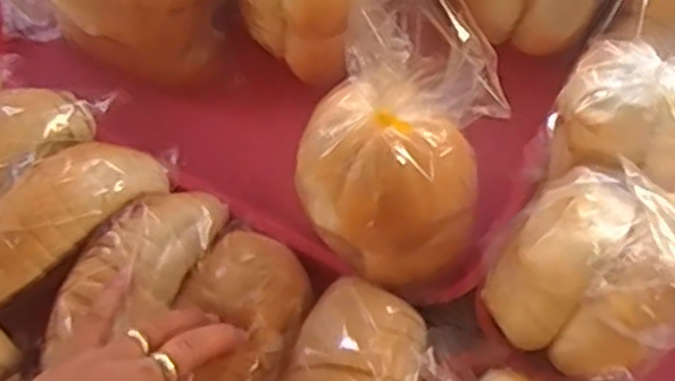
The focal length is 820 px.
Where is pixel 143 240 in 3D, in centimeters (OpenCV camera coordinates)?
(-11.4, 2.8, 49.7)

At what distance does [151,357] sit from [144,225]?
9.1 centimetres

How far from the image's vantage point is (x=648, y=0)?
0.51 m

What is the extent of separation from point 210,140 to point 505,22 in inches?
9.02

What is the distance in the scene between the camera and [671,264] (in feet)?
1.23

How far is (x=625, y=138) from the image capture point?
456 mm

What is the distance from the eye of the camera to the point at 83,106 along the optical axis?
0.56 metres

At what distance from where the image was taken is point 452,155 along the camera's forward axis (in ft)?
1.44

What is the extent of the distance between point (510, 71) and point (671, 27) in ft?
0.37

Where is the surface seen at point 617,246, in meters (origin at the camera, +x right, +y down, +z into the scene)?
(0.147, 0.029, 0.428)

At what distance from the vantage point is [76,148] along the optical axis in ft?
1.73

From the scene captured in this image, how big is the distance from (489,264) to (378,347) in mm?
99

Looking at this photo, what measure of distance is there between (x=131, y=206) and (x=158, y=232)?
0.03 m

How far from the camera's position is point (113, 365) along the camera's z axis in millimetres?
439

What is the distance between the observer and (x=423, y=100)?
400 mm

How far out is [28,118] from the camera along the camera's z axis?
21.27 inches

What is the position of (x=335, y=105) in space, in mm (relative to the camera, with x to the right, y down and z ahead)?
(-1, -47, 448)
